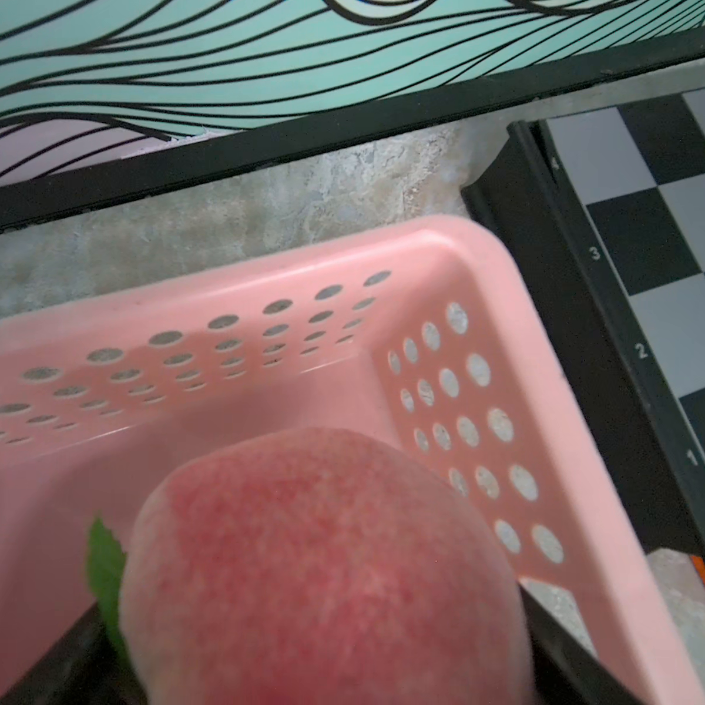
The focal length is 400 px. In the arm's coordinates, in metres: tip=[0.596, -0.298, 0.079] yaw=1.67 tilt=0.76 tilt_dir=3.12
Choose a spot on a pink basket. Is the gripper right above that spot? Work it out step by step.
Pink basket: pixel (382, 333)
Spot straight below the gripper: (291, 540)
Offset right in the image: about 0.035 m
Offset up in the image: about 0.076 m
Image right, in the arm's axes = (cos(yaw), sin(yaw)) = (cos(1.67), sin(1.67)) = (-0.099, 0.995)
Image up, in the arm's axes = (-sin(yaw), cos(yaw)) = (-0.995, -0.099)
Move = offset right * image right + offset up * image up = 0.035 * (-0.099, 0.995) + 0.076 * (-0.995, -0.099) = (-0.079, 0.027) m
Target = tip + move = (0.596, -0.298) + (-0.079, 0.027) = (0.517, -0.271) m
Distance to move = sqrt((-0.079)^2 + 0.027^2) = 0.083 m
Lined up (within 0.02 m)? 0.083 >= 0.02, so no
